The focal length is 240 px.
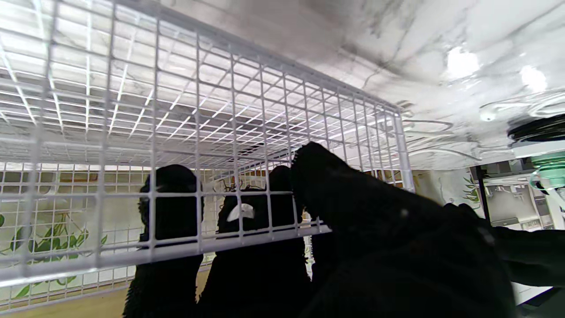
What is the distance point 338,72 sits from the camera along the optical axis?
0.563ft

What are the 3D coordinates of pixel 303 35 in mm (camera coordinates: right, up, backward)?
(15, 69, -131)

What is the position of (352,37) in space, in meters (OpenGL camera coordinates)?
(0.043, 0.070, -0.136)

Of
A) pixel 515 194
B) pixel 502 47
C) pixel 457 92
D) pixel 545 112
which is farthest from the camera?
pixel 515 194

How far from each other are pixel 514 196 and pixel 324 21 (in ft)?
11.559

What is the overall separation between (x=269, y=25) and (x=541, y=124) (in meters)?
0.431

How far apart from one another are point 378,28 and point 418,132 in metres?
0.270

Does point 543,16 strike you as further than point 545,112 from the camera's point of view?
No

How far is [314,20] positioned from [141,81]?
10.9 centimetres

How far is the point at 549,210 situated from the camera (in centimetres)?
255.8

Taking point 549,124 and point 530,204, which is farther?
point 530,204

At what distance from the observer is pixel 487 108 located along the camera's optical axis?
271 millimetres

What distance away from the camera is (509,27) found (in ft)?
0.453

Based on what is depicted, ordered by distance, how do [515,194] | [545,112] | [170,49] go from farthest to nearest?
[515,194], [545,112], [170,49]

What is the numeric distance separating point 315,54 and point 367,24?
34mm

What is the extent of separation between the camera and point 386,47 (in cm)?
14.9

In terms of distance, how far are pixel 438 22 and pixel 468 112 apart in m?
0.204

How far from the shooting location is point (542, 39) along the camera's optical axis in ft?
0.496

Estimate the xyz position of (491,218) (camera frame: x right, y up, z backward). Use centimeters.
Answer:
(216.6, -57.0, -239.5)

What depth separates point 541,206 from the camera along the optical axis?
2.575m

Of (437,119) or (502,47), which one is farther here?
(437,119)

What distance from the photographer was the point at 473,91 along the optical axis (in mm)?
225

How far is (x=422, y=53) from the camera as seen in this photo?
0.519ft
